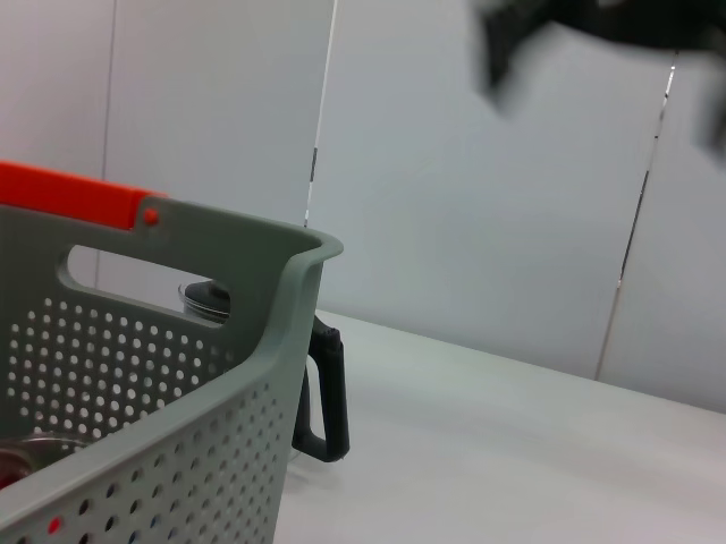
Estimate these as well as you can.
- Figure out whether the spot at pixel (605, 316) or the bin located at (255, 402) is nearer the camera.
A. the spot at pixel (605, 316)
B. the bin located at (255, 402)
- B. the bin located at (255, 402)
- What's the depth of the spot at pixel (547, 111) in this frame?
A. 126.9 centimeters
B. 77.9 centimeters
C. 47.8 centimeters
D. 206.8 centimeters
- B. 77.9 centimeters
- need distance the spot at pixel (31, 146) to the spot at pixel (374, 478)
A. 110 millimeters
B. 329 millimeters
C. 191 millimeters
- B. 329 millimeters
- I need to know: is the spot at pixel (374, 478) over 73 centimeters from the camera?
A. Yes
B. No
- B. No
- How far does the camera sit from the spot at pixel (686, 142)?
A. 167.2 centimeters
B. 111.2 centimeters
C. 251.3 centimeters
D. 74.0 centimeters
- D. 74.0 centimeters
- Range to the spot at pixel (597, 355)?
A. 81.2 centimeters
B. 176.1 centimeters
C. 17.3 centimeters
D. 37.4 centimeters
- A. 81.2 centimeters
